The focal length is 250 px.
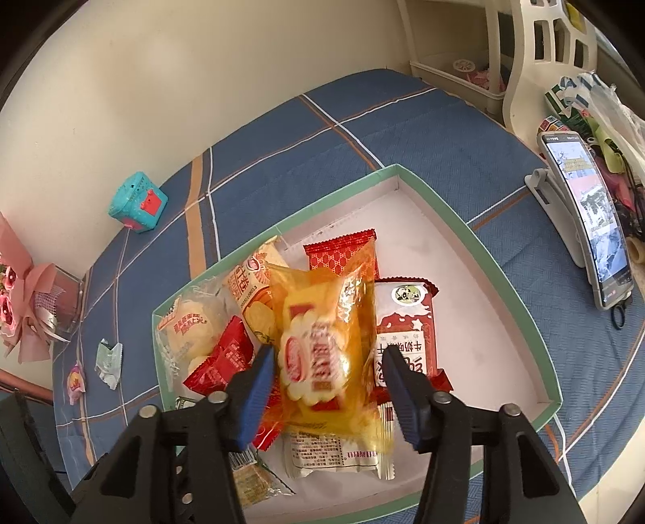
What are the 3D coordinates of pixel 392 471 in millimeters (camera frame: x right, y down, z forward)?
(42, 119, 121)

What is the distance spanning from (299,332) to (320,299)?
0.78 inches

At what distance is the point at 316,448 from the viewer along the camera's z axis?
13.8 cm

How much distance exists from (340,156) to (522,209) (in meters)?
0.20

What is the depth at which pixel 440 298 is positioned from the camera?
0.559ft

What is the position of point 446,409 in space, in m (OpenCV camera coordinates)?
(0.038, 0.040, 0.066)

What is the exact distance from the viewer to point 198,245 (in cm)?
27.7

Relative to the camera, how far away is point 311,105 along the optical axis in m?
0.34

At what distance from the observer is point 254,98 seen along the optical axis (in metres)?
0.35

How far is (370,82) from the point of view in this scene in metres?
0.33

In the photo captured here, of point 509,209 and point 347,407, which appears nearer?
point 347,407

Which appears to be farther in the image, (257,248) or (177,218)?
(177,218)

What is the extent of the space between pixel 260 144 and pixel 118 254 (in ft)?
1.17

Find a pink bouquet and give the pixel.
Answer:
(20, 319)

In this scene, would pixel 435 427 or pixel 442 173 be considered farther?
pixel 442 173

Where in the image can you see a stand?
(562, 219)

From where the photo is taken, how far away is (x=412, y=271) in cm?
18.5

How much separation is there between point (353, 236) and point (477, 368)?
0.14 meters

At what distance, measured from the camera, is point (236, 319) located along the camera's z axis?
0.587ft

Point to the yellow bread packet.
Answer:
(323,347)

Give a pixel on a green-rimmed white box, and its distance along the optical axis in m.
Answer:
[485,272], 0.151 m
